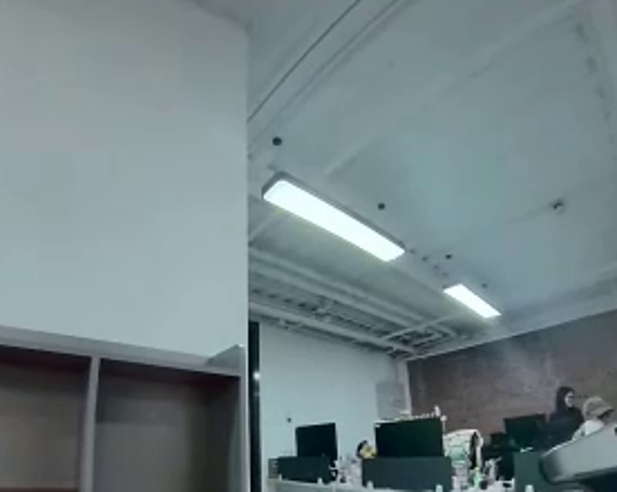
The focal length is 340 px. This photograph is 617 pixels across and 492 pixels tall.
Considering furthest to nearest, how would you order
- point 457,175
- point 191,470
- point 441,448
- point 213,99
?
point 457,175
point 441,448
point 213,99
point 191,470

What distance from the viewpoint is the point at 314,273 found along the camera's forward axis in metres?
3.356

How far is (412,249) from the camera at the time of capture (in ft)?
10.923

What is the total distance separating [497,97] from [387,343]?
3.826m

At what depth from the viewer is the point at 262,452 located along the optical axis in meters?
3.246

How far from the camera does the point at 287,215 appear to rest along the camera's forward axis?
2740 millimetres

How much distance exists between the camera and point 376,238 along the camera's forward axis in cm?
239.1

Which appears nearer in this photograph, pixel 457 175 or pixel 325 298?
pixel 457 175

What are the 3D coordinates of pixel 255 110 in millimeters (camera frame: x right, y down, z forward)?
(-283, -796, 1996)

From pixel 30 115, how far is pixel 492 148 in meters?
2.514

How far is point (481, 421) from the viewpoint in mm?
4245

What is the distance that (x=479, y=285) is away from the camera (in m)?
3.985

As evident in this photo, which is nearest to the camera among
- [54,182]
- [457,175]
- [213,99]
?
[54,182]

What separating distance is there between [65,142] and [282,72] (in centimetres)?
139.0

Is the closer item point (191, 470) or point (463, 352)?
point (191, 470)

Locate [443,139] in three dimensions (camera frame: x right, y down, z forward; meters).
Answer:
(0.872, -0.715, 2.249)

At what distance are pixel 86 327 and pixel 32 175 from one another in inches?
13.81

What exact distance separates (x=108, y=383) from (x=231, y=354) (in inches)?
9.47

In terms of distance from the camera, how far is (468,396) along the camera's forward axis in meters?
4.550

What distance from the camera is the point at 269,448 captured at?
3.327 meters

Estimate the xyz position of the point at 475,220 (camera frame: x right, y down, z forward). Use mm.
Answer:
(1453, -280, 2970)

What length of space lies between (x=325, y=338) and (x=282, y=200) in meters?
3.153

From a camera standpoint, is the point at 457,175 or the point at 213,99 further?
the point at 457,175
